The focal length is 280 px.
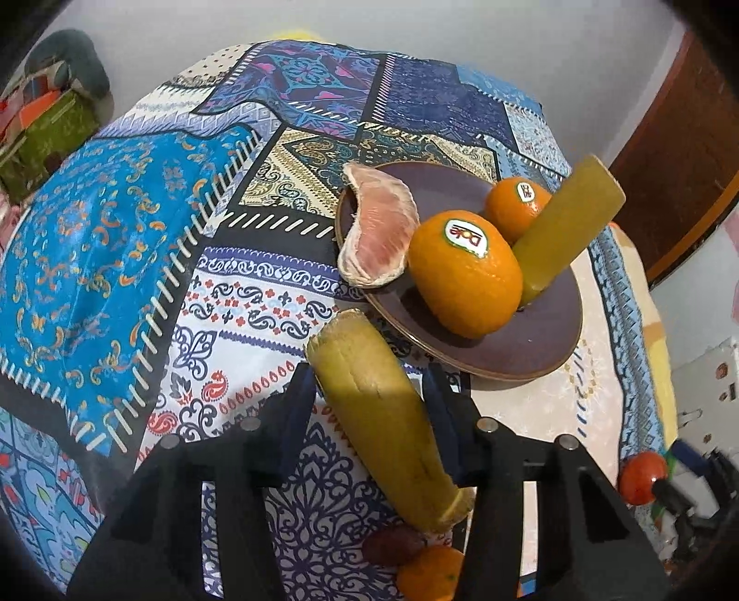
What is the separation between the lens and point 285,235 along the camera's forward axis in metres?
0.17

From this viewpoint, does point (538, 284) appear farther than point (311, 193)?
No

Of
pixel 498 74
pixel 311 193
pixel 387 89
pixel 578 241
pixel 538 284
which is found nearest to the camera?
pixel 578 241

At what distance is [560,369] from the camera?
6.25 inches

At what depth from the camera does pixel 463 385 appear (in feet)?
0.48

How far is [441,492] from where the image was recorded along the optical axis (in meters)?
0.09

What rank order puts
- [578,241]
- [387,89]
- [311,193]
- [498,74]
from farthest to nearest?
[498,74] > [387,89] > [311,193] > [578,241]

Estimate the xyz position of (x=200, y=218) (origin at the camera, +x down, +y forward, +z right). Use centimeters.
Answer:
(-5.2, 15.6, -11.1)

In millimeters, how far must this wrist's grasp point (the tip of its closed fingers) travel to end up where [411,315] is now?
34

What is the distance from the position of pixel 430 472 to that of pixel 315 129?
0.29m

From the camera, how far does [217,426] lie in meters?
0.11

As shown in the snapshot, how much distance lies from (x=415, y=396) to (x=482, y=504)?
0.06 meters

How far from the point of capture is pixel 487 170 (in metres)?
0.27

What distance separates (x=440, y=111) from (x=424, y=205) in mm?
212

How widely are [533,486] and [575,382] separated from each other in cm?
8.3

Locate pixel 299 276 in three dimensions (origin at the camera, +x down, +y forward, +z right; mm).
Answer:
(-12, 157, -40)

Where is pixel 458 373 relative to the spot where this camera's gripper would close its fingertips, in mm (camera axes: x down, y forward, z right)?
(7, 18, 49)

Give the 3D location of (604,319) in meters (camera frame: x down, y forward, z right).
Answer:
(0.020, 0.198, 0.218)

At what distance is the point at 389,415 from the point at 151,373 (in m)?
0.12

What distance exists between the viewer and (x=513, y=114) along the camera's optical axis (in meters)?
0.36

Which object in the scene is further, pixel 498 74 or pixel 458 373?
pixel 498 74

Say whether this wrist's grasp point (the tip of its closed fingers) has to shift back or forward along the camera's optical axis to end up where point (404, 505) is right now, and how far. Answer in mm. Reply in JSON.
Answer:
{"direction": "back", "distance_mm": 39}

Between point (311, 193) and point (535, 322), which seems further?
point (311, 193)

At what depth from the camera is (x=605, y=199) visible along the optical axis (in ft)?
0.37

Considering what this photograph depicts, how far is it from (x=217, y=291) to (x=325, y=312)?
0.207 ft

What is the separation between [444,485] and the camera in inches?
3.56

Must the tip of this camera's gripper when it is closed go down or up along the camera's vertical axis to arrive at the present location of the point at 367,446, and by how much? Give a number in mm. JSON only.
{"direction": "down", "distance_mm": 24}
